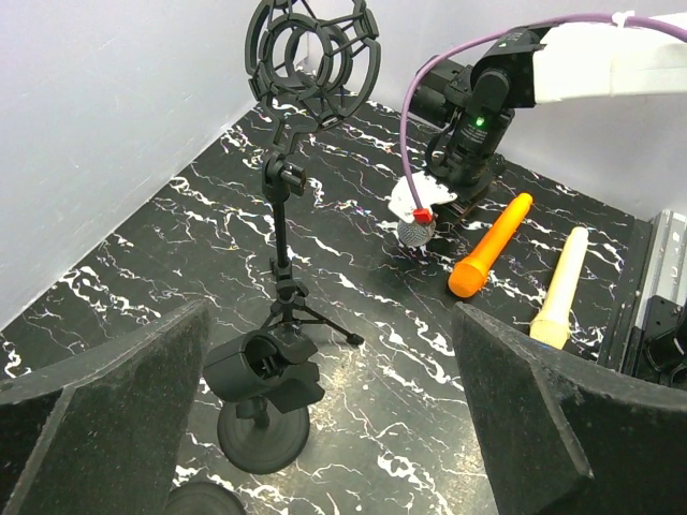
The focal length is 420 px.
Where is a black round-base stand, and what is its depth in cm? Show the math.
Pixel: (261, 439)
Opposite edges: (218, 435), (308, 435)
Apparent size = 308 - 218 = 90 px
Actual size: about 10.7 cm
Distance = focal length * actual size / apparent size = 420 * 10.7 / 90 = 49.9 cm
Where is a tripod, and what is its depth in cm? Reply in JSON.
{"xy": [284, 179], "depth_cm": 31.9}
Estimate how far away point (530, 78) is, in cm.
40.3
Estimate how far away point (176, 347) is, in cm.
11.9
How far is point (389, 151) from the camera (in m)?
0.771
